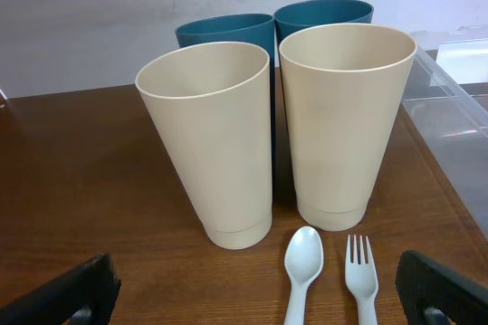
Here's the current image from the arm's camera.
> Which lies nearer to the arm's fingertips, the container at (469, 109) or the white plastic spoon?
The white plastic spoon — that one's closer.
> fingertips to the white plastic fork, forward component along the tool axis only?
About 10.9 centimeters along the axis.
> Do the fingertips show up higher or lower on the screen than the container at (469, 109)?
In the photo, the fingertips appear lower than the container at (469, 109).
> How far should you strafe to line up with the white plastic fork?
I'd say 8.5 centimeters right.
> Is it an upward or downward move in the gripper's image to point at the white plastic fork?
Should be down.
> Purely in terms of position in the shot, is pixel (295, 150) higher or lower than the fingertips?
In the shot, pixel (295, 150) appears higher than the fingertips.
